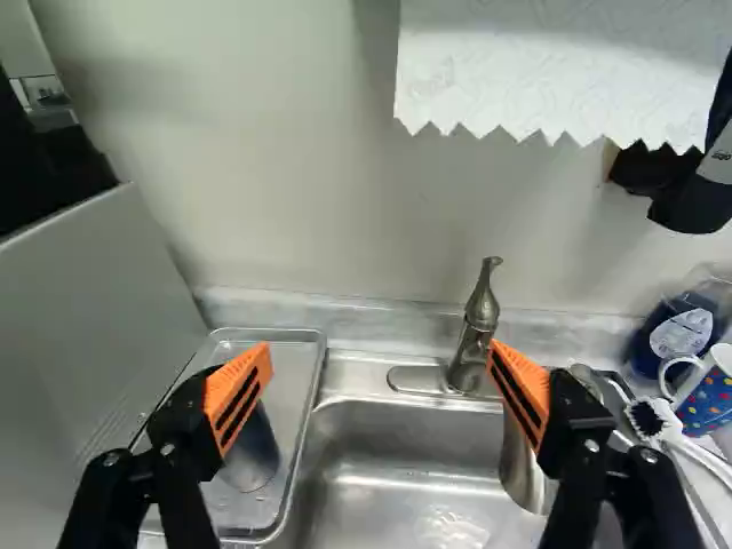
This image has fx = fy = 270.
Which one's further back, pixel 451,533 or pixel 92,245?
pixel 451,533
Which one's further back, pixel 352,154 or pixel 309,289?
pixel 309,289
Which one's further back, pixel 413,238 or pixel 551,108?
pixel 413,238
From the viewpoint of this shot, is pixel 231,510 under 20 cm away? True or false?
False.
Could you work out the distance between pixel 451,533 and pixel 352,154 in centimetres? A rough figure will do. Just the number.
65
